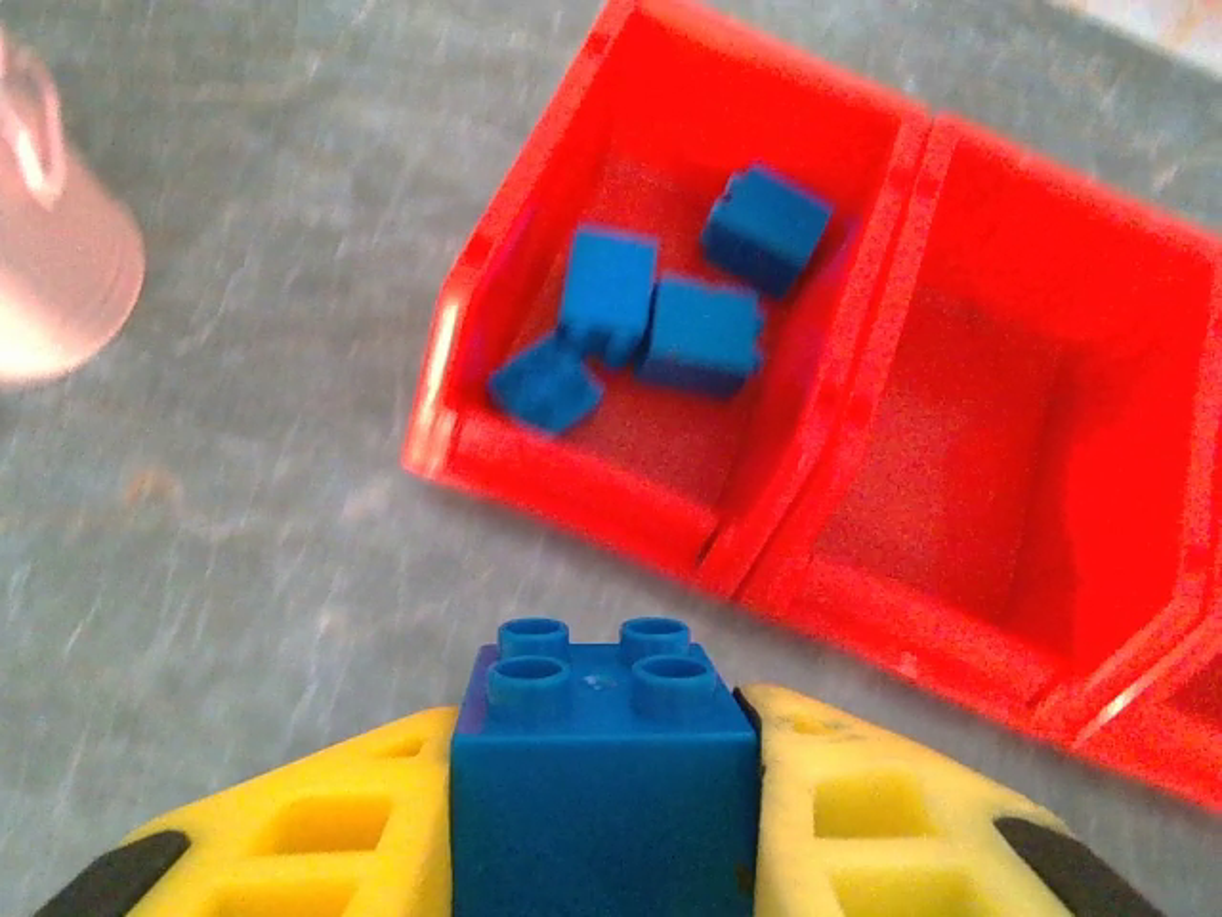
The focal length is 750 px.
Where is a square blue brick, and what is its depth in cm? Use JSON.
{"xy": [602, 736], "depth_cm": 7.6}
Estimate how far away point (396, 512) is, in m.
0.274
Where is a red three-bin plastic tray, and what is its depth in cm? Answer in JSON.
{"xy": [898, 249], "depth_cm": 24.1}
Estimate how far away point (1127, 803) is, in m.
0.279
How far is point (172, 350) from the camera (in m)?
0.280
